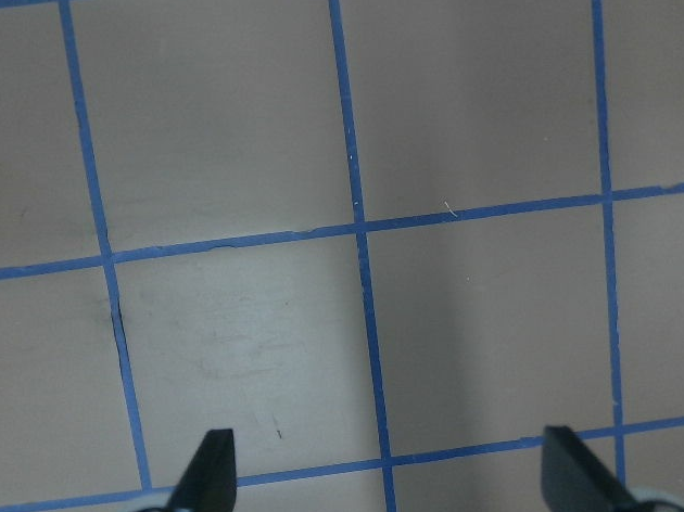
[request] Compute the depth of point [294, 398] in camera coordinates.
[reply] 19.6 inches.
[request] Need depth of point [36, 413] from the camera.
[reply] Depth: 19.3 inches.
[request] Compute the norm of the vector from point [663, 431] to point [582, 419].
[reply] They're about 3.5 inches apart.
